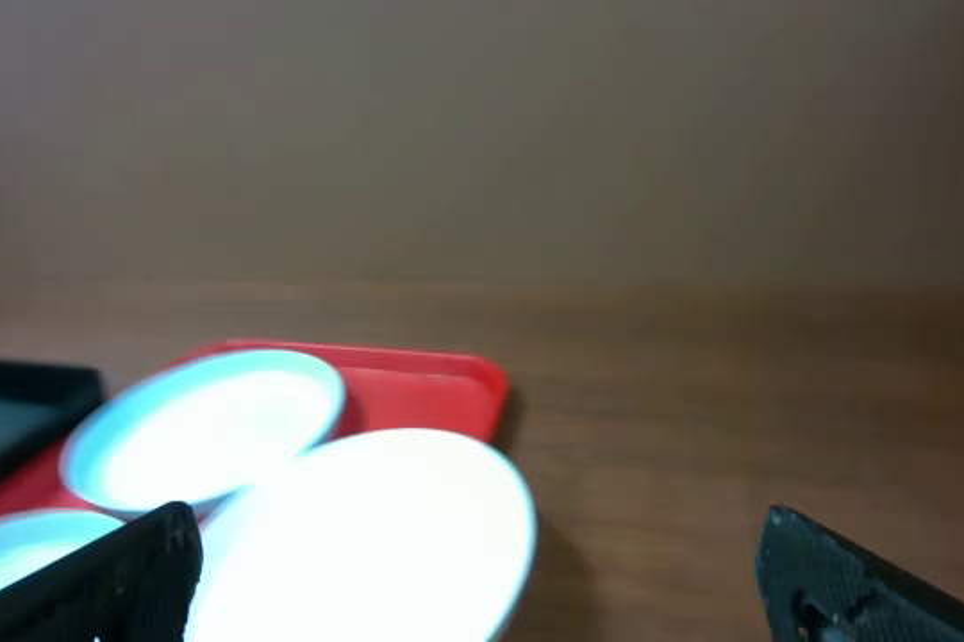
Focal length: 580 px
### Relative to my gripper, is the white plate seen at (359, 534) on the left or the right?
I'd say left.

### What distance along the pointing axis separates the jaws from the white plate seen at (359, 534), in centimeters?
The white plate seen at (359, 534) is 17.3 centimeters ahead.

